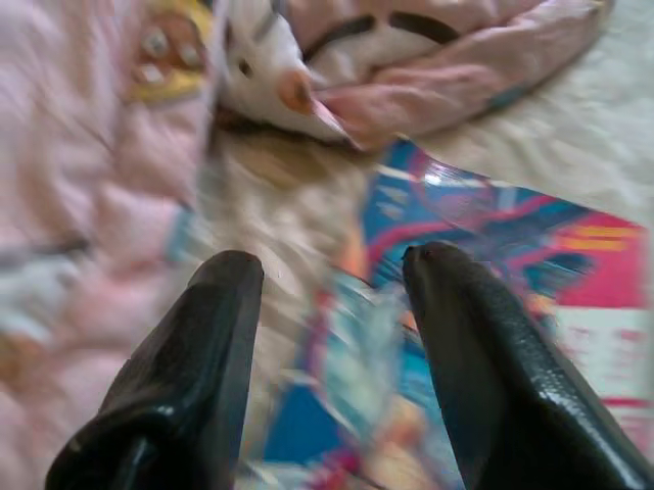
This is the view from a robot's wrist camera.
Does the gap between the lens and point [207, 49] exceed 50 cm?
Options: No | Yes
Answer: No
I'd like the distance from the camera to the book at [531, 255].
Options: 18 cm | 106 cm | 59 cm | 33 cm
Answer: 18 cm
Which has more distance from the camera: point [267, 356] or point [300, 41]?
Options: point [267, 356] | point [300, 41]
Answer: point [300, 41]
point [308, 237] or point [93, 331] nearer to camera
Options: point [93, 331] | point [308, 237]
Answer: point [93, 331]
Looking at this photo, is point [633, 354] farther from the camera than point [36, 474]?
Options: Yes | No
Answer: Yes
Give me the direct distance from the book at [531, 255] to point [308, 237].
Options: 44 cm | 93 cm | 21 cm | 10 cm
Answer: 10 cm
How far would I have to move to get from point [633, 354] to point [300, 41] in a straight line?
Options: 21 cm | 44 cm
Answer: 21 cm
